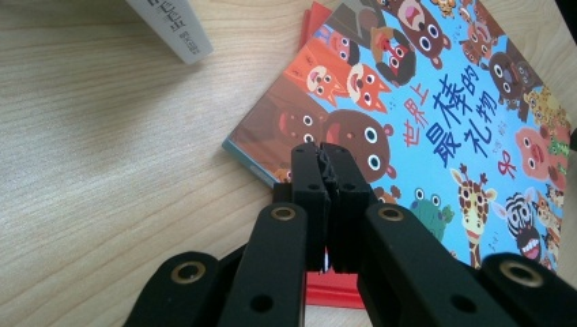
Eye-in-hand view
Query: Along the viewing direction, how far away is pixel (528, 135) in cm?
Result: 25.5
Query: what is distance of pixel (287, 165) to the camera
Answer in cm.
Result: 13.8
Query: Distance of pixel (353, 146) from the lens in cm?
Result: 16.2
